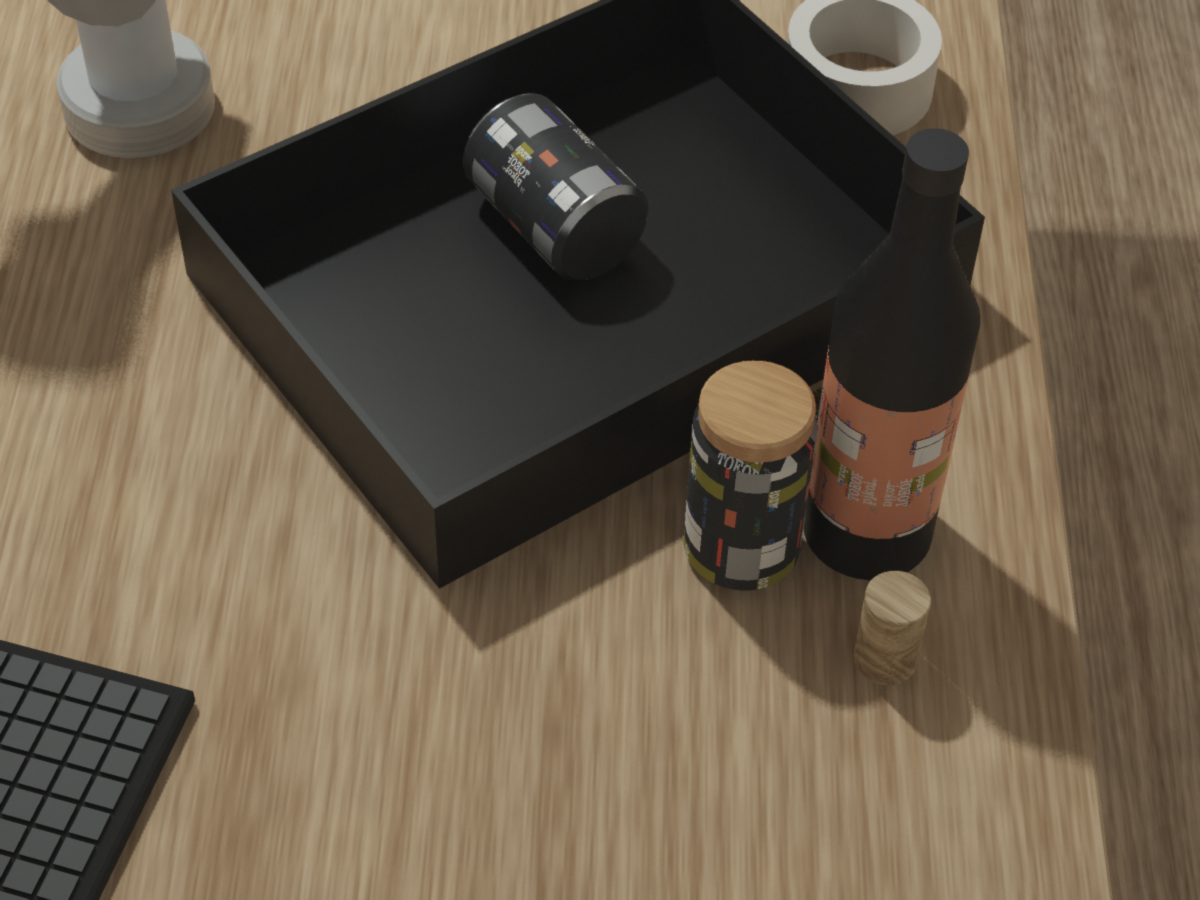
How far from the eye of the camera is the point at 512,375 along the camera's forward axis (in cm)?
136.3

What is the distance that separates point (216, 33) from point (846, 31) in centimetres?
44.4

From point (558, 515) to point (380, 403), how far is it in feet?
0.462

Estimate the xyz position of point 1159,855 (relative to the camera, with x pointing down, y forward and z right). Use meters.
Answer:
(0.372, 2.029, 0.513)

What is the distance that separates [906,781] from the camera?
118.9cm

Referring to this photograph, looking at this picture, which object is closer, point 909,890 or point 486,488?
point 909,890

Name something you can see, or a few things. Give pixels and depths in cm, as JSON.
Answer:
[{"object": "bottle", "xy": [895, 378], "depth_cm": 113.8}, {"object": "can", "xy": [555, 187], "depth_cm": 137.0}]

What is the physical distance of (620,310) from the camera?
1400 mm

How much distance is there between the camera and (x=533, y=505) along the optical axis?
49.81 inches

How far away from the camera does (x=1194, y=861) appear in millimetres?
2026

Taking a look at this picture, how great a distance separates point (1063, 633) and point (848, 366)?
0.729 feet

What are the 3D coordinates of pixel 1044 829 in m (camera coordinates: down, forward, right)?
(0.201, 1.172, 0.236)

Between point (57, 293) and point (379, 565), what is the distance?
0.303 m

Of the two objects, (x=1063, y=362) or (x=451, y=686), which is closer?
(x=451, y=686)

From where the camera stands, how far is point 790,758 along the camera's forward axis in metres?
1.197

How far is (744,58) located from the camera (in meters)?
1.500

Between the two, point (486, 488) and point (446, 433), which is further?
point (446, 433)

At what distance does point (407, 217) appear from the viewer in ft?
4.752
